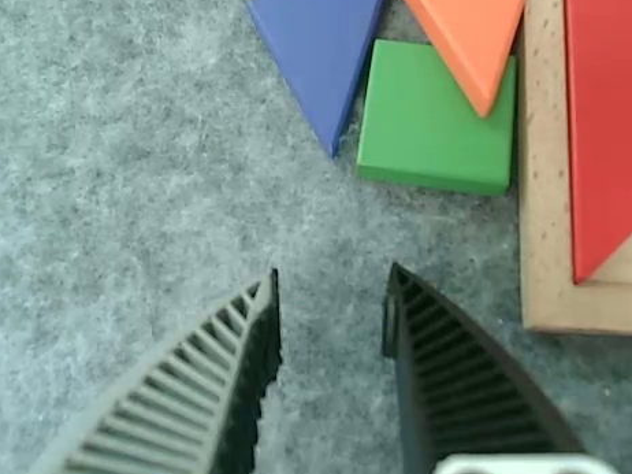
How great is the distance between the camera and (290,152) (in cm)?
14.9

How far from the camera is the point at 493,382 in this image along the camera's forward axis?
9.7 cm

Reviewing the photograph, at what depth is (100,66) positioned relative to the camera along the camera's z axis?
0.516 ft

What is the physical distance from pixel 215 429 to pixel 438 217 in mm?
77

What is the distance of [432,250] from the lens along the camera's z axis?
14.3 cm

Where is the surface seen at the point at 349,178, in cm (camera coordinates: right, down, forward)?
(0.8, -1.4, 14.7)

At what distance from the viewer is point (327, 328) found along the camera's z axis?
0.467ft

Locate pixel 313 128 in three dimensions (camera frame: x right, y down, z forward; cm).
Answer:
(0.0, -2.5, 14.4)

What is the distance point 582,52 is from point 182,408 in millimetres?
112

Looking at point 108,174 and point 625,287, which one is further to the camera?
point 108,174

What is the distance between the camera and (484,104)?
0.136 metres

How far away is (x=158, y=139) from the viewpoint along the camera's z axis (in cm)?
15.3

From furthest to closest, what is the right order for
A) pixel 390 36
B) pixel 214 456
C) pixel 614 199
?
pixel 390 36 > pixel 614 199 > pixel 214 456

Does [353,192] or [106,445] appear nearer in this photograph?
[106,445]

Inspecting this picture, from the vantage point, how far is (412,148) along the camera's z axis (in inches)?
5.43

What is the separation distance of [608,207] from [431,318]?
0.049 m

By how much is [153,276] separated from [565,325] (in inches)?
3.62

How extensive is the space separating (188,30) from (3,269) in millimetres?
73

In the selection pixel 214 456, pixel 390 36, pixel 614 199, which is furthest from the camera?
pixel 390 36

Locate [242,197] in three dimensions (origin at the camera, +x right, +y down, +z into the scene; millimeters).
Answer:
(-17, -9, 149)

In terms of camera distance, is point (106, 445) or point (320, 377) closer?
point (106, 445)

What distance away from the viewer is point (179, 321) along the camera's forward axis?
0.145 meters

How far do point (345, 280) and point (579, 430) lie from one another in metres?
0.060
